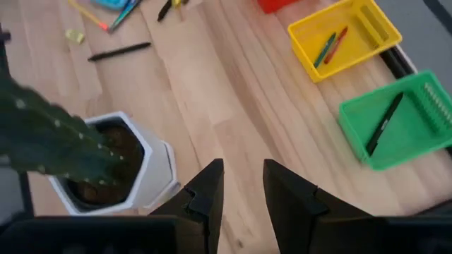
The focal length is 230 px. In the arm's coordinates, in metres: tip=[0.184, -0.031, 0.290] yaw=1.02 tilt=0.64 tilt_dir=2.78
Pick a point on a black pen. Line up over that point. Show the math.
Black pen: pixel (371, 147)
Going straight down, the gripper lands at: (255, 185)
Offset right in the picture ≈ 0.196 m
Offset up in the picture ≈ 0.061 m
Picture right, in the arm's axes = (cos(yaw), sin(yaw)) = (cos(1.02), sin(1.02)) = (0.523, 0.852)
Picture up, in the arm's axes = (-sin(yaw), cos(yaw)) = (-0.852, 0.523)
Move = offset right × picture right + offset up × picture up = 0.196 × (0.523, 0.852) + 0.061 × (-0.852, 0.523) = (0.051, 0.199) m
New position = tip + move = (0.184, -0.031) + (0.051, 0.199) = (0.235, 0.168) m
Length of the move = √(0.051² + 0.199²) = 0.205 m
Lined up before moving (within 0.02 m)? 0.205 ≥ 0.02, so no
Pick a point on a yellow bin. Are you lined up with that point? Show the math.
Yellow bin: pixel (372, 35)
Going straight down, the gripper lands at: (255, 185)
Offset right in the picture ≈ 0.222 m
Offset up in the picture ≈ 0.263 m
Picture right, in the arm's axes = (cos(yaw), sin(yaw)) = (cos(1.02), sin(1.02)) = (0.523, 0.852)
Picture up, in the arm's axes = (-sin(yaw), cos(yaw)) = (-0.852, 0.523)
Move = offset right × picture right + offset up × picture up = 0.222 × (0.523, 0.852) + 0.263 × (-0.852, 0.523) = (-0.108, 0.327) m
New position = tip + move = (0.184, -0.031) + (-0.108, 0.327) = (0.076, 0.296) m
Length of the move = √((-0.108)² + 0.327²) = 0.344 m
Lined up (within 0.02 m)? 0.344 ≥ 0.02, so no
